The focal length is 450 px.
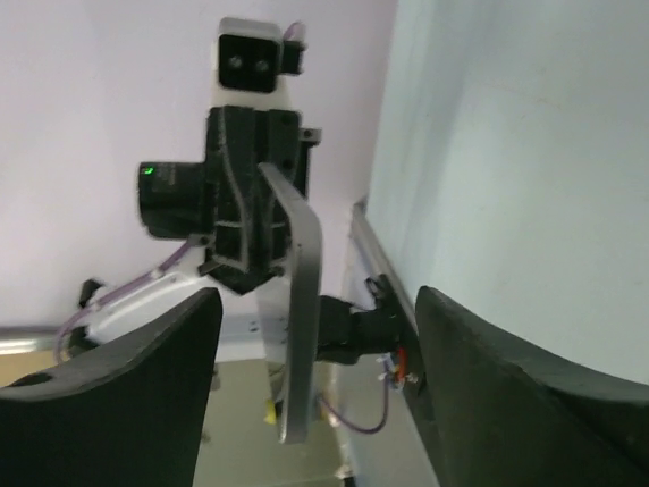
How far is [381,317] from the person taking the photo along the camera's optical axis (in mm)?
633

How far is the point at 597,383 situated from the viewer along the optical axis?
2.70 inches

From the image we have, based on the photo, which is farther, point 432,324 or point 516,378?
point 432,324

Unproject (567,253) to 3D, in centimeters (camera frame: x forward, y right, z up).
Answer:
(33.7, 18.3, -0.7)

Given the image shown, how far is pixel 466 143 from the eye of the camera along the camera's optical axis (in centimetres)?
47.2

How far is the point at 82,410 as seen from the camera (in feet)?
0.20

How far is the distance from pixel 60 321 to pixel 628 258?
38.64 inches

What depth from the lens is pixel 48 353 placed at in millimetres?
906

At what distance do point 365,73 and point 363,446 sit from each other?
67.6 centimetres

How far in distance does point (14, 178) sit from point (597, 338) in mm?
839

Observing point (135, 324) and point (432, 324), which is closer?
point (432, 324)

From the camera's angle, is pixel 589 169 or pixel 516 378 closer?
pixel 516 378

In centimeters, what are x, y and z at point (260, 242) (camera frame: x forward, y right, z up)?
(25.3, -3.7, 0.1)

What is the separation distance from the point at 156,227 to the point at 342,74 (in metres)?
0.49

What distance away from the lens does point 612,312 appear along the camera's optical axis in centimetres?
30.0

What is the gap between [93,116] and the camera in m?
0.70

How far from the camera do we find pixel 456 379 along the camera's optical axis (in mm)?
103

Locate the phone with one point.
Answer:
[303,310]
